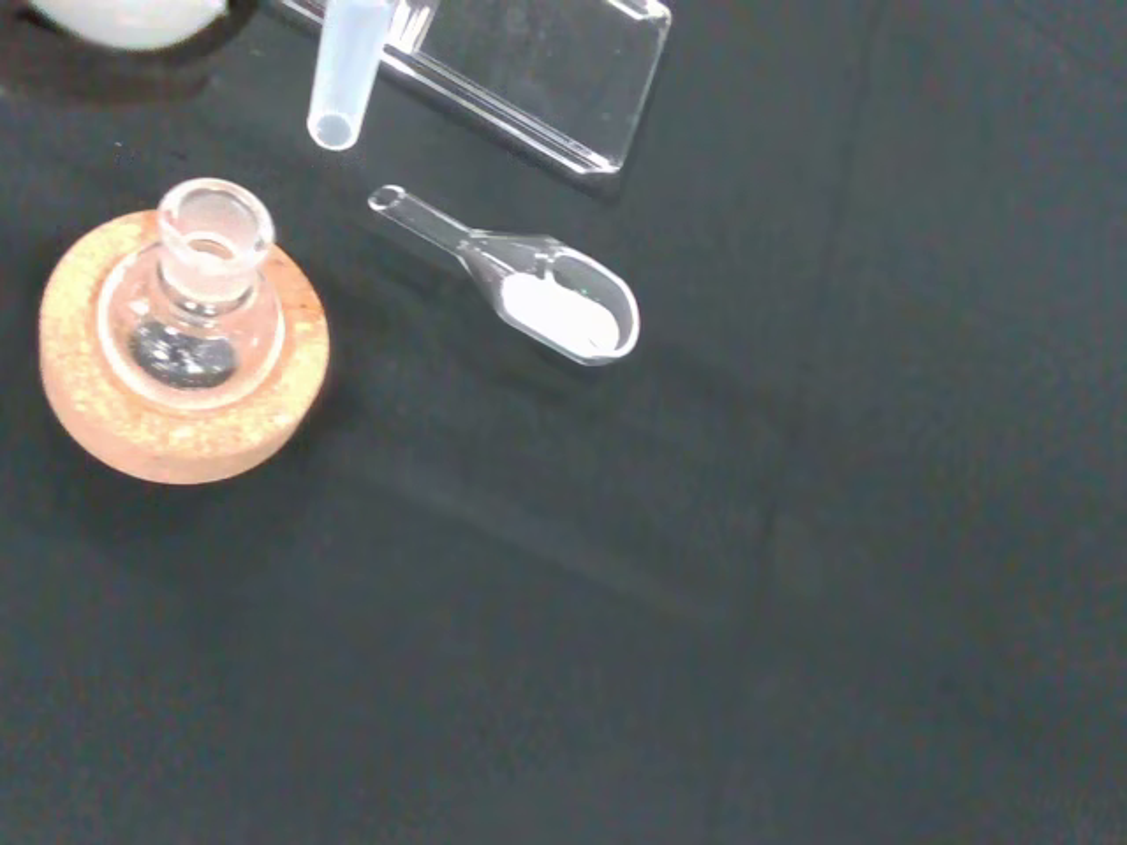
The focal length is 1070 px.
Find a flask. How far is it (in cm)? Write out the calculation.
Location: (189, 349)
Opposite edges: (99, 294), (277, 294)
Size in pixels = 277 - 99 = 178 px
Real size ≈ 4.8 cm
Depth = focal length · real size / size in pixels = 1070 · 4.8 / 178 = 28.9 cm
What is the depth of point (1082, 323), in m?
0.54
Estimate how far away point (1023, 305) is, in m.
0.53
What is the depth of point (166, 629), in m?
0.31
